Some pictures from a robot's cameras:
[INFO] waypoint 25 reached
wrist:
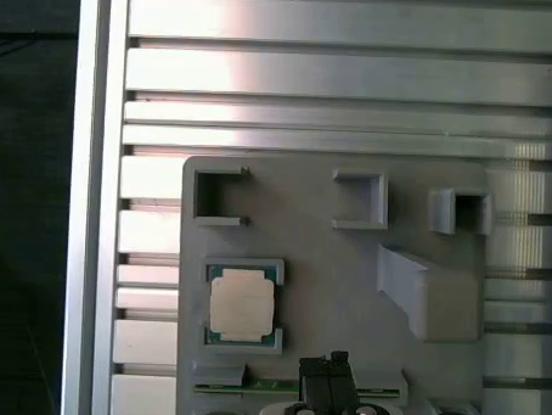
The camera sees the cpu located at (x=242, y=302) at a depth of 0.333 m.
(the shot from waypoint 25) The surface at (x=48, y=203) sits 1.244 m from the camera.
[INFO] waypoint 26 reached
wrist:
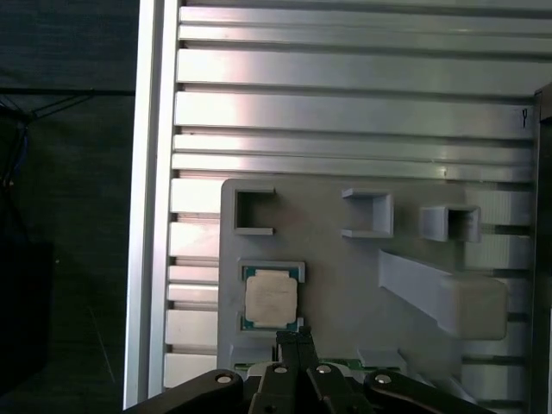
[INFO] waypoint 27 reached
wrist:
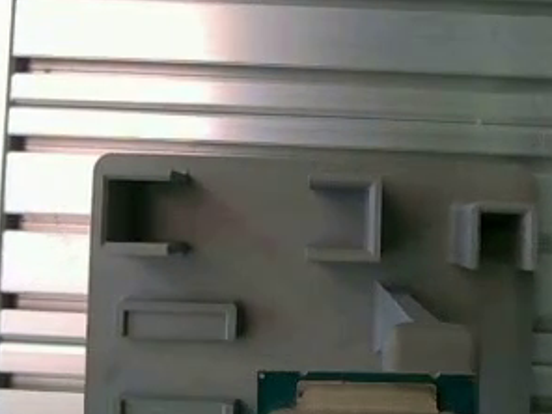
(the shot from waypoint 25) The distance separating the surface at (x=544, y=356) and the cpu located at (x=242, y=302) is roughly 0.222 m.
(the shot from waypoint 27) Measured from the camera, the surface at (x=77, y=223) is 0.383 m away.
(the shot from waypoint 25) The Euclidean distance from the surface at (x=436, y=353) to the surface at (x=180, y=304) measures 0.186 m.
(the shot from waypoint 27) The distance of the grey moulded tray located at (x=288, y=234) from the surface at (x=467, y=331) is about 0.153 m.
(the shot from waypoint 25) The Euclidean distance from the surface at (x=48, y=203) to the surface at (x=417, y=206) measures 1.128 m.
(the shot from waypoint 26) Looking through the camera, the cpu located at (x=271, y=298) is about 0.289 m away.
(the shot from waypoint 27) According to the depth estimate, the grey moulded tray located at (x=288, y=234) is 0.366 m from the camera.
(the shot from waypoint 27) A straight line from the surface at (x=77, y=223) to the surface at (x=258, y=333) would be 0.108 m long.
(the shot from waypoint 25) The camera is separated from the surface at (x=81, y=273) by 0.360 m.
